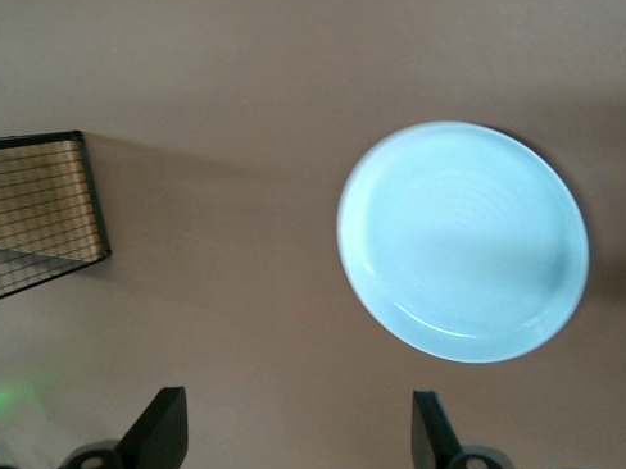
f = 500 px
The z-distance from the camera to the light blue plate at (463, 242) is 0.368 metres.
The photo places pixel (295, 317) at a depth of 0.489 metres.
As the crow flies, the light blue plate at (463, 242) to pixel (136, 383) is 0.524 metres.
